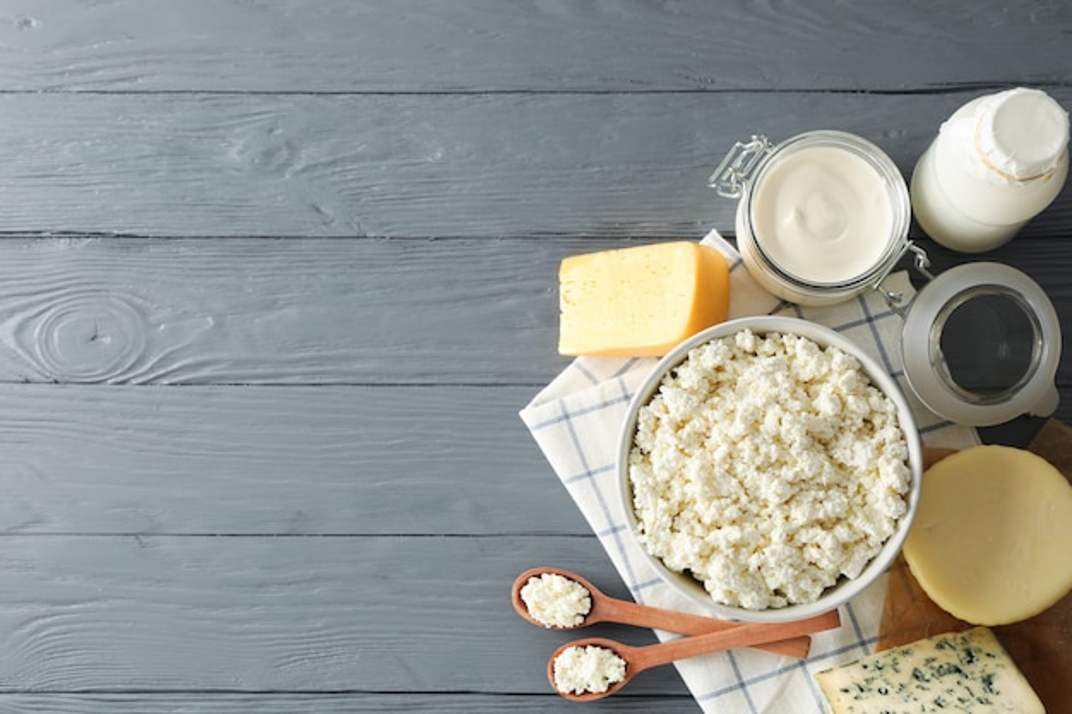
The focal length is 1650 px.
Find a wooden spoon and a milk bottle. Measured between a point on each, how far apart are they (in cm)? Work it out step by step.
Wooden spoon: pixel (646, 617), depth ≈ 99.9 cm
Milk bottle: pixel (992, 170), depth ≈ 90.9 cm
Gap across the image ≈ 31.9 cm
Depth gap = 99.9 − 90.9 = 9.0 cm
Distance = √(gap across the image² + depth gap²) = √(31.9² + 9.0²) = 33.1 cm
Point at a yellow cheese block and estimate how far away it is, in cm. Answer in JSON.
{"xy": [641, 298], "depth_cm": 99.1}
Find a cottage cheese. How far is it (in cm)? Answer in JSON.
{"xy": [769, 468], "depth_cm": 91.8}
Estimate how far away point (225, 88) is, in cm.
106.1
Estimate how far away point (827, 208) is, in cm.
96.9
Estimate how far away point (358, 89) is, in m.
1.054
